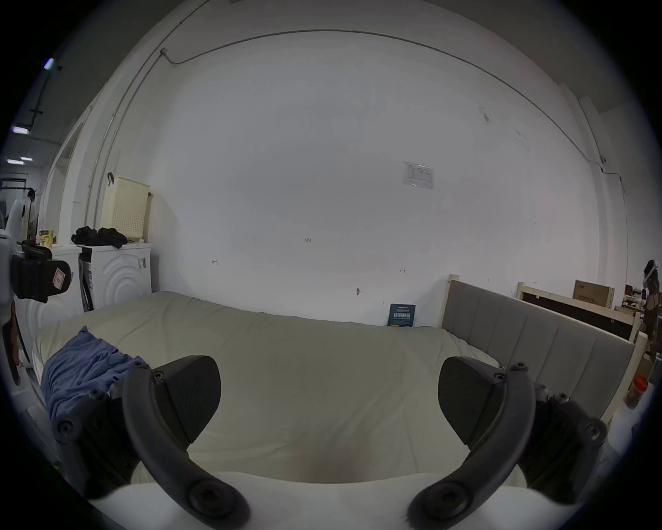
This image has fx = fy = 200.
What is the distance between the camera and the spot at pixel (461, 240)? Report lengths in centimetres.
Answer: 115.6 cm from the camera.
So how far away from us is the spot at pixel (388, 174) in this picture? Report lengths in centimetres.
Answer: The spot at pixel (388, 174) sits about 114.0 cm away.
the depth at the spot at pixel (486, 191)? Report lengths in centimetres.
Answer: About 110.9 cm.
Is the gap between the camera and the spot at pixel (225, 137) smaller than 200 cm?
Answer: yes
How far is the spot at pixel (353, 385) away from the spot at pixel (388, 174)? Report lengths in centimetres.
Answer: approx 117.4 cm
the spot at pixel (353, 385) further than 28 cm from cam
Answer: yes
